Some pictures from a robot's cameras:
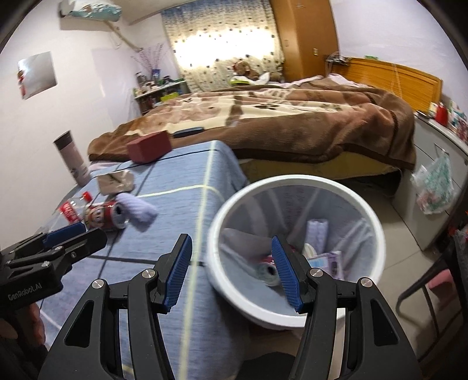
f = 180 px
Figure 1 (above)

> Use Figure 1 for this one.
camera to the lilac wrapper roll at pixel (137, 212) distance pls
Maybe 27cm.
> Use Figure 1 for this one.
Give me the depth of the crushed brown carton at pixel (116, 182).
35cm.
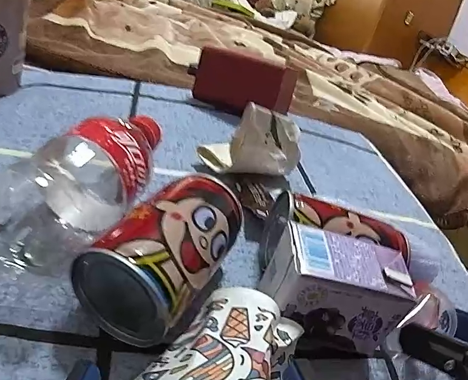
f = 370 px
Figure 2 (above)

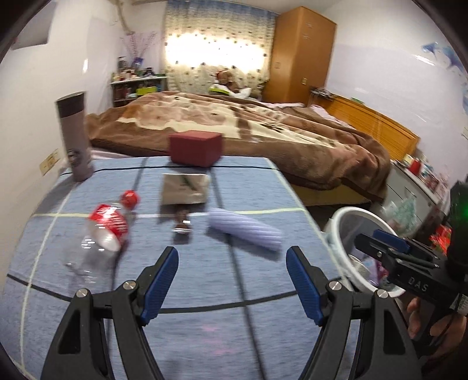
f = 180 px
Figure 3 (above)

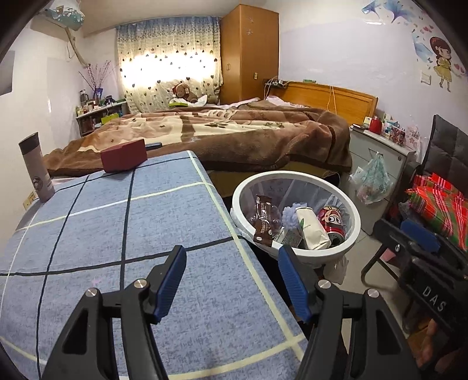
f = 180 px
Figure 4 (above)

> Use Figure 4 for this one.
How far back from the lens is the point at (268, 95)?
Maybe 190cm.
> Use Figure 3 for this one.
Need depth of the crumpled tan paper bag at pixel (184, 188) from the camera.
The crumpled tan paper bag at pixel (184, 188) sits about 28cm away.
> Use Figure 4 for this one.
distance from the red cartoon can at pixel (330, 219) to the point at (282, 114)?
About 101cm apart.
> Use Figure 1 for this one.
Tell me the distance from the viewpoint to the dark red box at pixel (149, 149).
Approximately 44cm.
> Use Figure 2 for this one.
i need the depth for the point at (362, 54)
The camera is 204cm from the point at (362, 54).
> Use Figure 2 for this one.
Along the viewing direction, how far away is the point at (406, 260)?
I'd estimate 21cm.
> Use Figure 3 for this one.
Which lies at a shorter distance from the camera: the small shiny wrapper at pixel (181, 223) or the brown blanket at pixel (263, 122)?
Going with the small shiny wrapper.
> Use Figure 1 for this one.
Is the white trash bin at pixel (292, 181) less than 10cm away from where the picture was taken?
Nope
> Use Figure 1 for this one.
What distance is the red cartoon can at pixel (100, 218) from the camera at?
It's 25cm away.
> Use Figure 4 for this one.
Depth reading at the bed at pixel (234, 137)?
74cm from the camera.
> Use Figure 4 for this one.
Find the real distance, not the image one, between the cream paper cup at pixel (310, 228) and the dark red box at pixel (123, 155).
roughly 44cm
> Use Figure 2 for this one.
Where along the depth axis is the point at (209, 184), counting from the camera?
Close to 19cm.
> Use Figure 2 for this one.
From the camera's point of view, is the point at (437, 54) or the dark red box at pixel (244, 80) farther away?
I'd go with the point at (437, 54).
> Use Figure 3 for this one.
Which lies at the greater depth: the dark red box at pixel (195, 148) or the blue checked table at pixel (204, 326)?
I'd go with the dark red box.
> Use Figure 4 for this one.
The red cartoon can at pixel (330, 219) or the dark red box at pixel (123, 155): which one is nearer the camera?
Closer: the red cartoon can
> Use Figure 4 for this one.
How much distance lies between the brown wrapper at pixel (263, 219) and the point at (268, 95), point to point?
approx 215cm
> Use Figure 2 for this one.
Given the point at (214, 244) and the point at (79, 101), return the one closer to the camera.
The point at (214, 244), it seems.
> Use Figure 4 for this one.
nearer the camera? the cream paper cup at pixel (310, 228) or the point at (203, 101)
Pretty sure it's the cream paper cup at pixel (310, 228).
